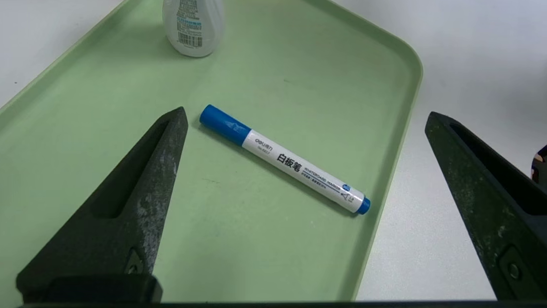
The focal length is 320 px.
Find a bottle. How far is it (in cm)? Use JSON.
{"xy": [191, 9], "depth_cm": 23.0}
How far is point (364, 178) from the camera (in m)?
0.267
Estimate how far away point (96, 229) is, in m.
0.070
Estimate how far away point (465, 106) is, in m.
0.332
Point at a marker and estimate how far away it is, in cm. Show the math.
Position in the image: (216, 119)
Opposite edges: (202, 111), (368, 209)
Apparent size = sqrt((368 - 202)**2 + (209 - 111)**2) = 193 px
True size ~ 14.5 cm
Distance from the camera = focal length * true size / apparent size = 320 * 14.5 / 193 = 24.0 cm
